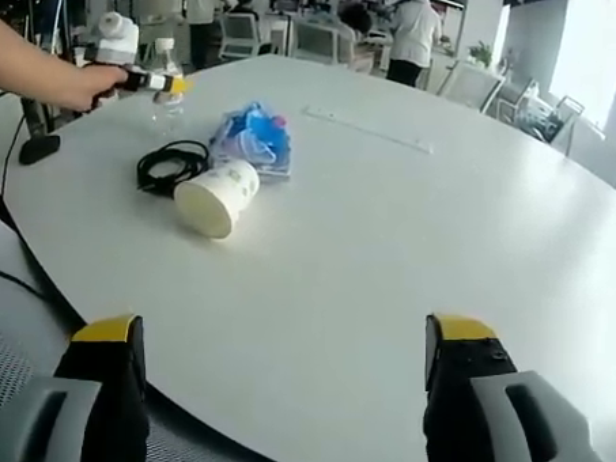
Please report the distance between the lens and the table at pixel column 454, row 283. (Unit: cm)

30 cm

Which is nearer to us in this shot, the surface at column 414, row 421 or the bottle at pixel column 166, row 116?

the surface at column 414, row 421

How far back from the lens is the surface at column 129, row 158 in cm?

39 cm

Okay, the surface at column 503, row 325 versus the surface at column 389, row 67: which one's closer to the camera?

the surface at column 503, row 325

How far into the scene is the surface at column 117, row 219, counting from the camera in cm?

30 cm

